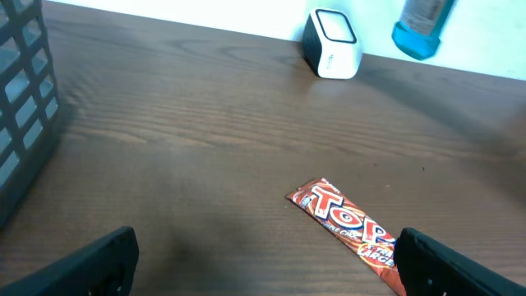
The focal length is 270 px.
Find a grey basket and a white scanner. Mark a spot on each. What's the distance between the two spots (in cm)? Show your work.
Grey basket: at (20, 108), depth ≈ 18.9 cm
White scanner: at (333, 43), depth ≈ 46.6 cm
Offset in the image plane ≈ 33.3 cm
Depth offset = 46.6 - 18.9 = 27.7 cm
Total distance = sqrt(offset in the image plane^2 + depth offset^2) = sqrt(33.3^2 + 27.7^2) = 43.3 cm
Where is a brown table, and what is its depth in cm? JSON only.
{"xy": [206, 140], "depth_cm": 32.5}
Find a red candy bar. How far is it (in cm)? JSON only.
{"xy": [349, 224], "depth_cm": 26.4}
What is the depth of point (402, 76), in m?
0.600
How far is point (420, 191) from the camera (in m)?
0.344
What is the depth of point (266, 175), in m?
0.306
